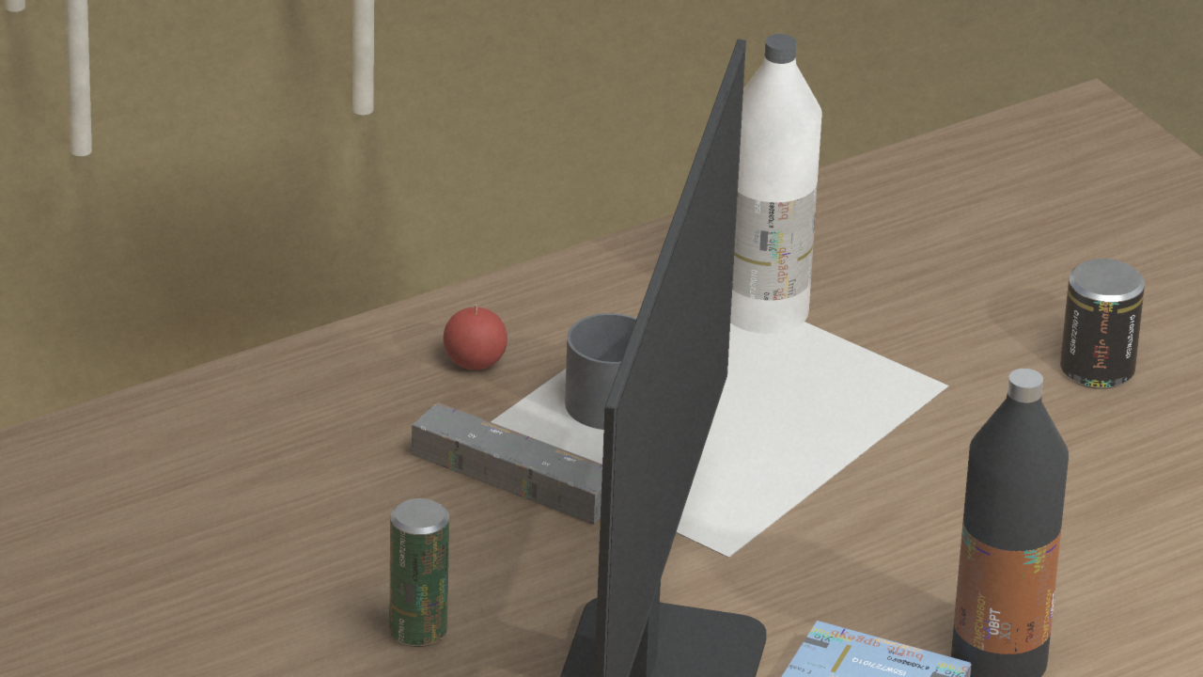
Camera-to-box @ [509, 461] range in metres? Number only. 4.78
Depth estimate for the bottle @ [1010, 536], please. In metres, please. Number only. 4.48
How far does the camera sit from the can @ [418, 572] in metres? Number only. 4.55
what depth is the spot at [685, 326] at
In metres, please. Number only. 4.38
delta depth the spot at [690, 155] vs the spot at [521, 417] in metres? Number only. 1.71
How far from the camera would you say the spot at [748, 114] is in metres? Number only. 4.91
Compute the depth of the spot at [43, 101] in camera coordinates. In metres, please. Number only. 6.67
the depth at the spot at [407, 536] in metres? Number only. 4.53
